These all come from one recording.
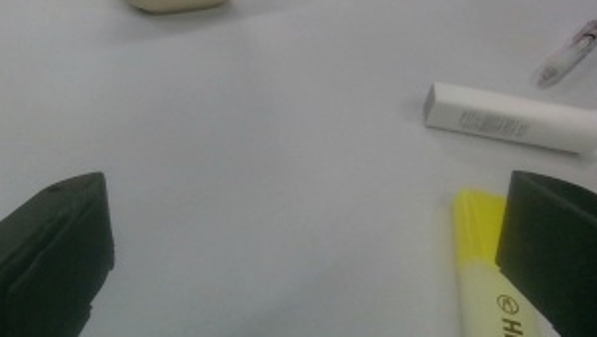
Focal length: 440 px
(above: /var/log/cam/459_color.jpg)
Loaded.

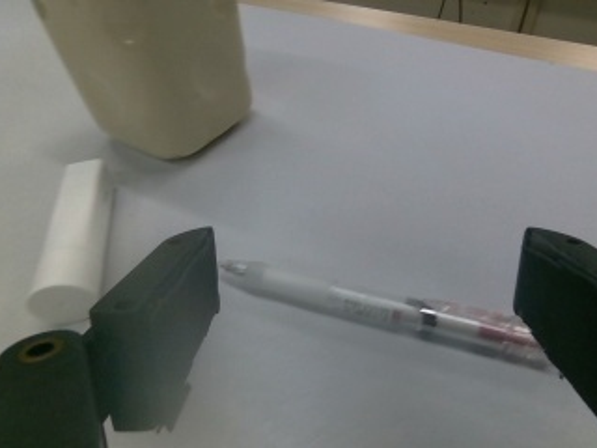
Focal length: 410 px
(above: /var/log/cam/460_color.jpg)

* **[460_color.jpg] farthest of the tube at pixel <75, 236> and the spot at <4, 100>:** The spot at <4, 100>
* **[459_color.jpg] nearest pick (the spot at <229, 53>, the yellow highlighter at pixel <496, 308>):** The yellow highlighter at pixel <496, 308>
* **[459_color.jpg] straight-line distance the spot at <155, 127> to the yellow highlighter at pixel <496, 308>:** 16.9 cm
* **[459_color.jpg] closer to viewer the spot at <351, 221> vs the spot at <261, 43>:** The spot at <351, 221>
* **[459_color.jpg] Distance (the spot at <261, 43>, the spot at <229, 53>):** 2.7 cm
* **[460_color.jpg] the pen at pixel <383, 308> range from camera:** 15.8 cm
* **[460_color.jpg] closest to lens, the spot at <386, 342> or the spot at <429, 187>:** The spot at <386, 342>
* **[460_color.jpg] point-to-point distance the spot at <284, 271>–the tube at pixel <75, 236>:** 9.1 cm
